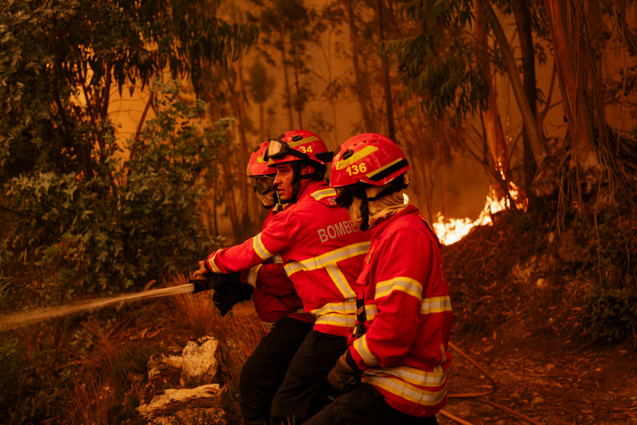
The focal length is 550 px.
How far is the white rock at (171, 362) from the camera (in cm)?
620.3
